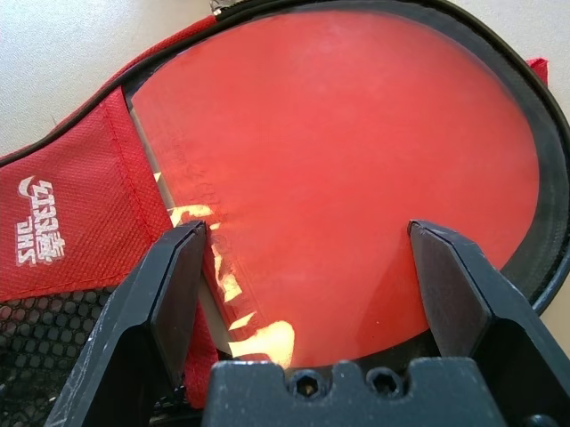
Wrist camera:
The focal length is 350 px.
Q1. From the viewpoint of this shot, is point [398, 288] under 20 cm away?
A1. Yes

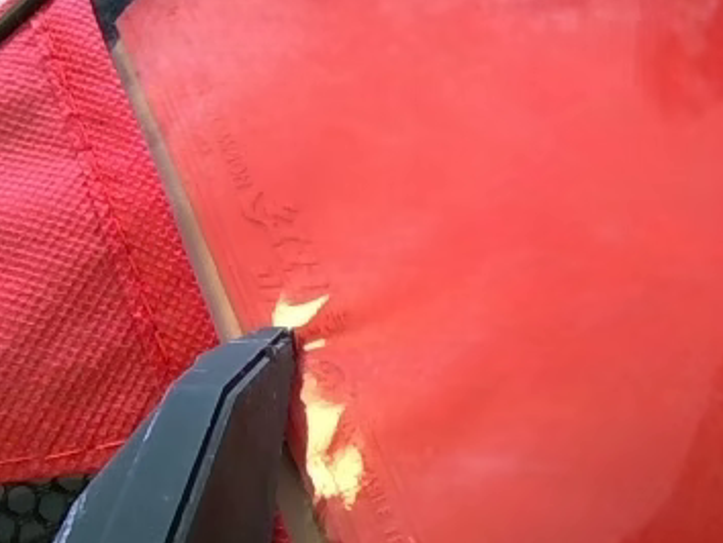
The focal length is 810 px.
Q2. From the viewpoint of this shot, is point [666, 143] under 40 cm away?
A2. Yes

